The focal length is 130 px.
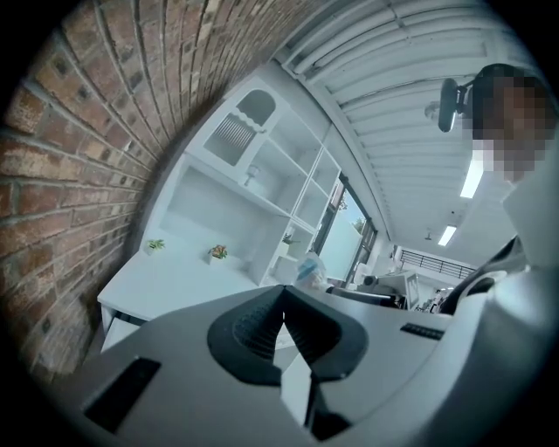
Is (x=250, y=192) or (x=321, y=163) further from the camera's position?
(x=321, y=163)

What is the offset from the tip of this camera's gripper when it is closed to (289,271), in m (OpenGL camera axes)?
(0.059, -0.327, -0.909)

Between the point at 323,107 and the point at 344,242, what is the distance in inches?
92.56

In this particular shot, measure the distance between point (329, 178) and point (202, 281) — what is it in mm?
1213

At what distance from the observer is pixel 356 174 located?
2.04m

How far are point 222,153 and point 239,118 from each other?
0.22m

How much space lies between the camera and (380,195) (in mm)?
2418

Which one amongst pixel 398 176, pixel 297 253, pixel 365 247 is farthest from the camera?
pixel 365 247

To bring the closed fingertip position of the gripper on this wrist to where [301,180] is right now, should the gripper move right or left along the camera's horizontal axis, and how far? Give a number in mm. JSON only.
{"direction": "right", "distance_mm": 141}

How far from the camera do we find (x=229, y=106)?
1.705 feet

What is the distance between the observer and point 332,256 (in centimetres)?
236.1

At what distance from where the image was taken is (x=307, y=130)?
853 millimetres

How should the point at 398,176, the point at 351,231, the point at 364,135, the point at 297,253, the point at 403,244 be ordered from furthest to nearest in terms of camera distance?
the point at 403,244, the point at 351,231, the point at 398,176, the point at 364,135, the point at 297,253

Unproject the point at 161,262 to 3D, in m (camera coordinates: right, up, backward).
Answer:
(-0.555, -0.180, -0.474)

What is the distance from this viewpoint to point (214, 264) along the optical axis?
2.507ft

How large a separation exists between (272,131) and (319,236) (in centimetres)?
167.0

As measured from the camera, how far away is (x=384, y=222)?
121.62 inches

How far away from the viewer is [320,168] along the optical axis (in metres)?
1.20

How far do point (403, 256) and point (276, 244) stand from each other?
559.8 cm

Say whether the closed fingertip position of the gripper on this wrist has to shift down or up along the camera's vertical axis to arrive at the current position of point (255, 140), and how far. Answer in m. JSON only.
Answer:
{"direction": "up", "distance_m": 0.499}

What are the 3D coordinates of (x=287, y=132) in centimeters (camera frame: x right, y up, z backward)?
(5.3, 73.3, -93.5)

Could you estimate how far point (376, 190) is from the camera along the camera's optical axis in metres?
2.27

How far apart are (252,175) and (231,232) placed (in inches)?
18.05

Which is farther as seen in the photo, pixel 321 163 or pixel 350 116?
pixel 350 116

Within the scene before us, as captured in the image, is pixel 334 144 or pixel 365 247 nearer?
pixel 334 144

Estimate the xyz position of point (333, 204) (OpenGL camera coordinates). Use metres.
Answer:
(0.875, 0.318, -2.125)

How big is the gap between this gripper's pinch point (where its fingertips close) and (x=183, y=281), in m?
0.58
